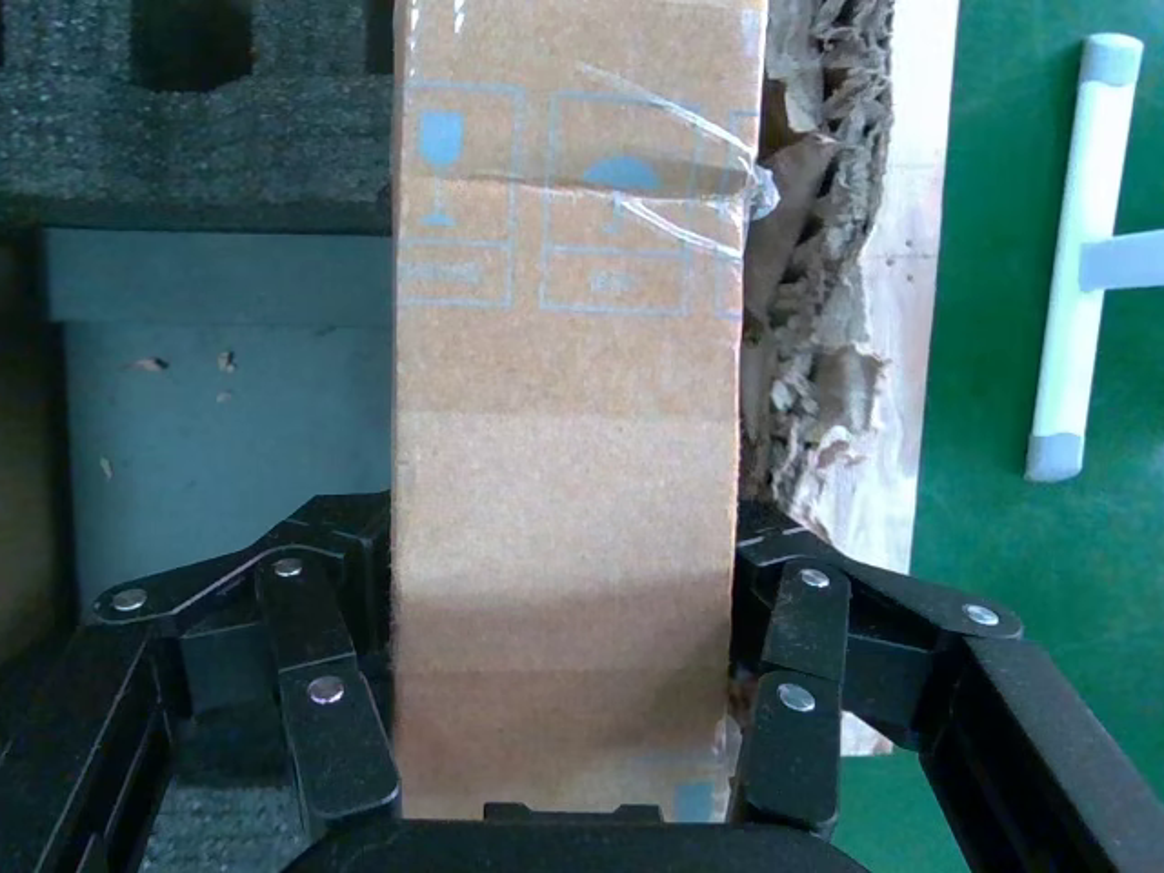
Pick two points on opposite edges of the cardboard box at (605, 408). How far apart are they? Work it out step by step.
Actual size ≈ 5.1 cm
Edges: (396, 404), (734, 411)
Apparent size = √((734 - 396)² + (411 - 404)²) = 338 px
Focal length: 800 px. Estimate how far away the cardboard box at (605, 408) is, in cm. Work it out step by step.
Depth = focal length × actual size / apparent size = 800 × 5.1 / 338 = 12.1 cm
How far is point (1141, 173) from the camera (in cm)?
93.5
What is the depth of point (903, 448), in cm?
91.0
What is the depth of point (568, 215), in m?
0.115
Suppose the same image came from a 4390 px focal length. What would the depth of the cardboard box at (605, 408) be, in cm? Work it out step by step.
Depth = focal length × actual size / apparent size = 4390 × 5.1 / 338 = 66.2 cm
